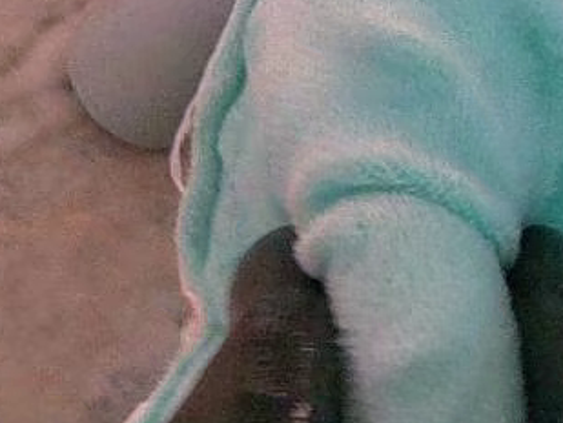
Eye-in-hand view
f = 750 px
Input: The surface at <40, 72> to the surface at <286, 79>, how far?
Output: approximately 369 millimeters
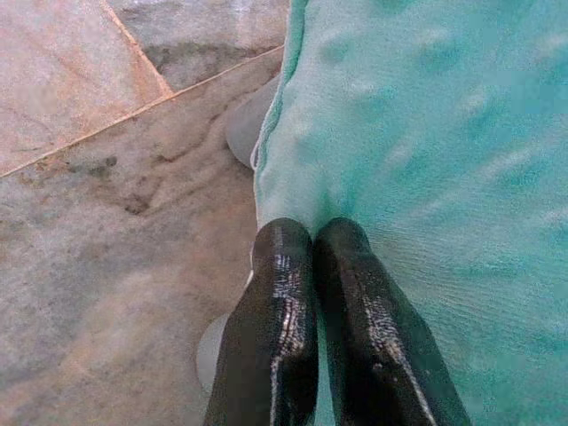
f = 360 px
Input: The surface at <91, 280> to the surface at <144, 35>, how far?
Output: approximately 286 millimeters
